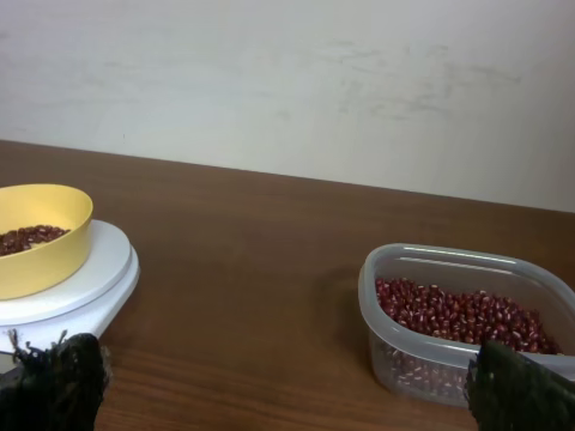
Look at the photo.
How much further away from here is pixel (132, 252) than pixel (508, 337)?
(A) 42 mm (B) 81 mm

(B)

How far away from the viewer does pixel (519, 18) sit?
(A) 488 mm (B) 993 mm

(A)

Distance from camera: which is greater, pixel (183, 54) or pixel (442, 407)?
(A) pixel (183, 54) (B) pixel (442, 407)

(A)

